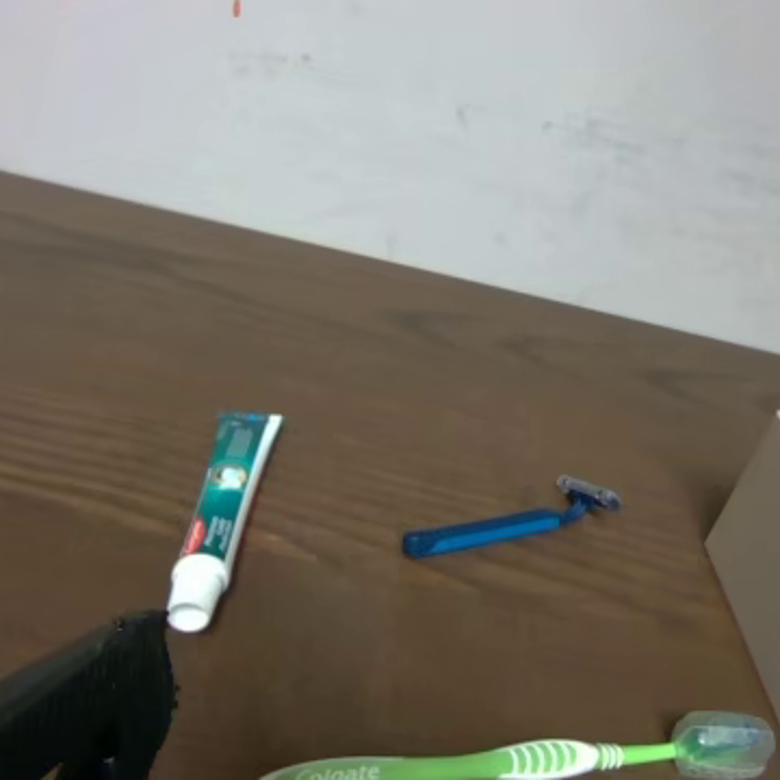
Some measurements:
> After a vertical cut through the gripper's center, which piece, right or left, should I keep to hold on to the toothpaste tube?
left
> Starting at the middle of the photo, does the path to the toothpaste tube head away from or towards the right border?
away from
